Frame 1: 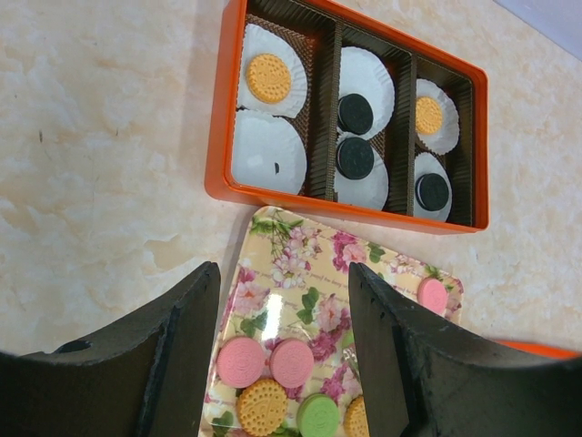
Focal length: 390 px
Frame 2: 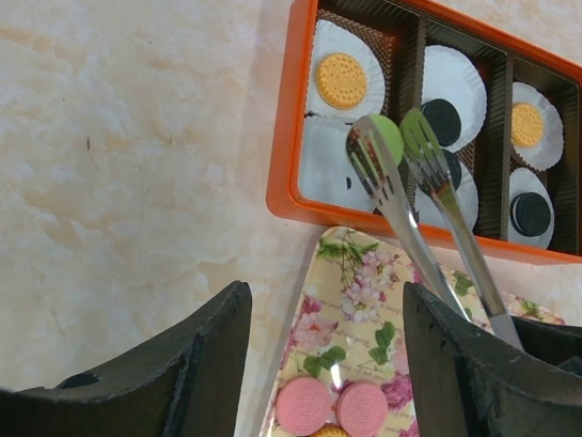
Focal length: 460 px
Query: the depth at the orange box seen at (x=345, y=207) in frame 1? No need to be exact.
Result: 15 inches
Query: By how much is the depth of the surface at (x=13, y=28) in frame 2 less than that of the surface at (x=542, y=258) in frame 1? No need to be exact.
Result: 11 inches
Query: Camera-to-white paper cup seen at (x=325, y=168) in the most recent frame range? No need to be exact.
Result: 16 inches
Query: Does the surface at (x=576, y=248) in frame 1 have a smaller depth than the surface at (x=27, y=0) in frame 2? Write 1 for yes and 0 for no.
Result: 0
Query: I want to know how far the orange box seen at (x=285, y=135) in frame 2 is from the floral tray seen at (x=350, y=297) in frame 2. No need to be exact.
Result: 6 inches
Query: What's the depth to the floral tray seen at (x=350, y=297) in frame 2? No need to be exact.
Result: 15 inches
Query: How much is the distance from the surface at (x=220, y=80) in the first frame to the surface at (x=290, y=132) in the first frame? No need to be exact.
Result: 3 inches
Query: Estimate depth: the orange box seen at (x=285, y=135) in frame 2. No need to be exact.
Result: 14 inches
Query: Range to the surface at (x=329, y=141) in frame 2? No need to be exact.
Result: 16 inches
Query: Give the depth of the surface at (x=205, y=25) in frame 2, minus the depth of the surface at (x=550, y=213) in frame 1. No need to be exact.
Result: -10 inches
